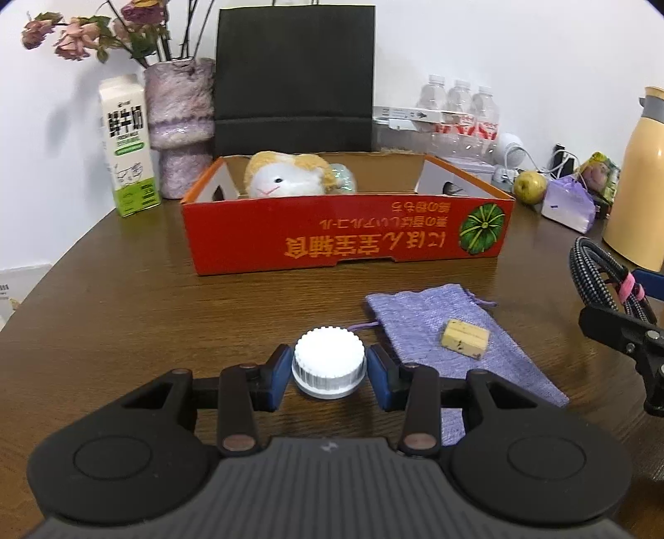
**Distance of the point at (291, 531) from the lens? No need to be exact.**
4 centimeters.

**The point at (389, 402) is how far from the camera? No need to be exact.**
10 centimeters.

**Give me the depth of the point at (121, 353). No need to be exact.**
18 centimeters.

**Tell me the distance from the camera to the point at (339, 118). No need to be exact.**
45 centimeters.

